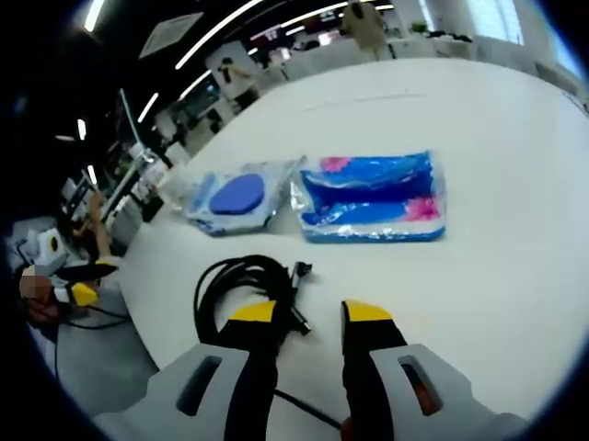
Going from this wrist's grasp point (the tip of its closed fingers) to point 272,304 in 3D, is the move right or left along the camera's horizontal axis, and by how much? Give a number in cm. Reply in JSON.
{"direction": "left", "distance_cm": 2.8}

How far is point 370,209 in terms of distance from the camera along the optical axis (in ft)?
0.54

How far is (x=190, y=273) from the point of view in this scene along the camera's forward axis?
214 mm

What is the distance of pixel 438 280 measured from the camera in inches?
4.17

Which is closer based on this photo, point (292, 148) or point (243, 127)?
point (292, 148)

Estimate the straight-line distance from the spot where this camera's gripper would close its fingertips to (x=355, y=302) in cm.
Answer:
3.6

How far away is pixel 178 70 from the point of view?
2.85m

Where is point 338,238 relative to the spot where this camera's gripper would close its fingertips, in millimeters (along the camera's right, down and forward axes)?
(18, -36, 35)

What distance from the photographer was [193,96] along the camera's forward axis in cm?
329.9

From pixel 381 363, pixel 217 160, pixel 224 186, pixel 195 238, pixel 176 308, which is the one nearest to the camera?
pixel 381 363

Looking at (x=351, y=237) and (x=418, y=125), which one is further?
(x=418, y=125)

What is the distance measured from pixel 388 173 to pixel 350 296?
0.346 ft

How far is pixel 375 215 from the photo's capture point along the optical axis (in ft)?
0.52

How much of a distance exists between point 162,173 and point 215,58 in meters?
4.32

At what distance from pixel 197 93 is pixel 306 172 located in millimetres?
4760

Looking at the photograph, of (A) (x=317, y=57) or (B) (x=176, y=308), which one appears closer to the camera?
(B) (x=176, y=308)

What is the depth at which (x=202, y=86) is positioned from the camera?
126.41 inches

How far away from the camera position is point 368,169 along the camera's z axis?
19.7 cm

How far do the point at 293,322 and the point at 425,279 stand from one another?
0.323ft

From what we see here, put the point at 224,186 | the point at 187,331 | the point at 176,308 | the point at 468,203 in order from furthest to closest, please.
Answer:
1. the point at 224,186
2. the point at 176,308
3. the point at 187,331
4. the point at 468,203

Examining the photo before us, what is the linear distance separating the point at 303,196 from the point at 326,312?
10.8 cm

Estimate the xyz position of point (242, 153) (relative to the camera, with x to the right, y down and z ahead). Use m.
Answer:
(-0.133, -0.134, 0.396)

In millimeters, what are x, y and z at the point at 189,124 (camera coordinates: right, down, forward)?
(-2641, -2103, 3589)

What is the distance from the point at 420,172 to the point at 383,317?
0.387 feet

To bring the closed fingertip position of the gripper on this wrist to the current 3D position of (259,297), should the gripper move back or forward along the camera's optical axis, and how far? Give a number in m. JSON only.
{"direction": "forward", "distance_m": 0.030}

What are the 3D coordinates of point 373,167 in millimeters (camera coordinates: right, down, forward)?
(75, -52, 197)

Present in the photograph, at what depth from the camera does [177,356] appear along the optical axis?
0.14 meters
